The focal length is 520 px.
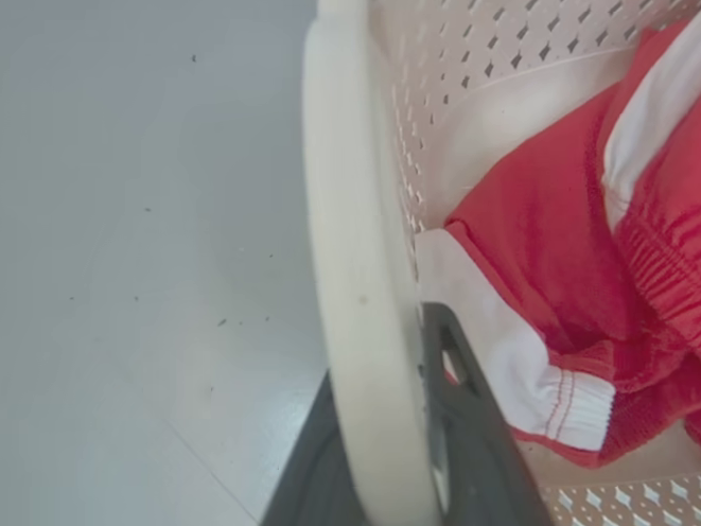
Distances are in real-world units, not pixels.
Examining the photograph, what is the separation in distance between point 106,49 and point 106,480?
7.39 inches

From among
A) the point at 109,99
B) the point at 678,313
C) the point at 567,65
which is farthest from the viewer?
the point at 109,99

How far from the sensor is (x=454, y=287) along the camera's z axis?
16.6cm

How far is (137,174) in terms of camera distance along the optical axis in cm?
23.4

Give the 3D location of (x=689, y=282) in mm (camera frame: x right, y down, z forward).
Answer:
(99, 6, 143)

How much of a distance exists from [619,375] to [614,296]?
2.9 cm

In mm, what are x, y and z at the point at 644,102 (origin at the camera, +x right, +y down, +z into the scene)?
(95, -53, 159)

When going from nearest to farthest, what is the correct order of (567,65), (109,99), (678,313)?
(678,313) < (567,65) < (109,99)

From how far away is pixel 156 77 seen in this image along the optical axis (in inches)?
9.11

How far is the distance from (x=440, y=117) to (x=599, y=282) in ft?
0.272

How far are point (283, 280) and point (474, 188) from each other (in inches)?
3.71

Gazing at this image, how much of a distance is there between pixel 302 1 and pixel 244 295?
13.1 centimetres

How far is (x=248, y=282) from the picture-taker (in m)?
0.235

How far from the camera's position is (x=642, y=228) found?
0.505 ft

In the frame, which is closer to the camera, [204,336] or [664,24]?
[664,24]

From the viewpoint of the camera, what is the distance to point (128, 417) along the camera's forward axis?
0.788ft

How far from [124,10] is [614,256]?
225mm

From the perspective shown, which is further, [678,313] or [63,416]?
[63,416]

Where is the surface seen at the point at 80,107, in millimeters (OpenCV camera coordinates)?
(-116, -67, 233)

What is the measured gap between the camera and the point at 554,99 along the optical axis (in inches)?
7.66

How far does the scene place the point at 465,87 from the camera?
0.602ft

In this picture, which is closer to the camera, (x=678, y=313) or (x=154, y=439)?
(x=678, y=313)

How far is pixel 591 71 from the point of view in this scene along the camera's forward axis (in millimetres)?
191
